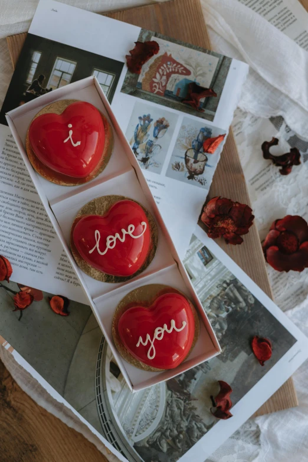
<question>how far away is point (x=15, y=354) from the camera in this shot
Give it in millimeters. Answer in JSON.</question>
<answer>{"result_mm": 531}</answer>
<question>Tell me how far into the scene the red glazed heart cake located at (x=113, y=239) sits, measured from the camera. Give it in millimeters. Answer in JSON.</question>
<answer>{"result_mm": 467}</answer>
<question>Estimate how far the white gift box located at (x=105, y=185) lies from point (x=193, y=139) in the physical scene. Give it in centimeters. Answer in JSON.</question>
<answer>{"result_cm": 10.8}</answer>
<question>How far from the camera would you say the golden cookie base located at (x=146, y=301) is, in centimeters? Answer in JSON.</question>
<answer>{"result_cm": 49.2}</answer>
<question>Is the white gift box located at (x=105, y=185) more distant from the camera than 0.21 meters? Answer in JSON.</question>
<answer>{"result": true}</answer>
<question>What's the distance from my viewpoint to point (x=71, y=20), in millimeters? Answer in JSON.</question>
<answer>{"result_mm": 535}</answer>
